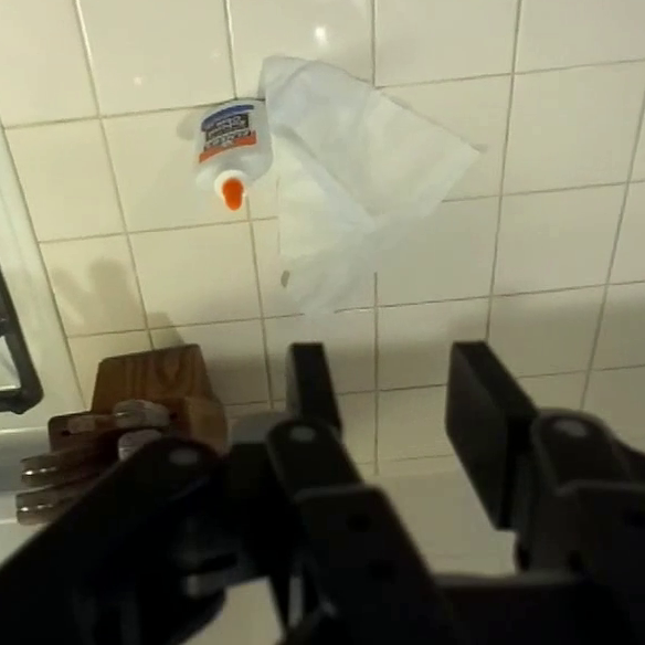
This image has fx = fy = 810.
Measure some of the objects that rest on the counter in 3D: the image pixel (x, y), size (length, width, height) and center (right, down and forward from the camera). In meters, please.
1. white glue bottle: [233, 150]; [0.056, 0.024, 0.127]; [-0.067, -0.134, 0.605] m

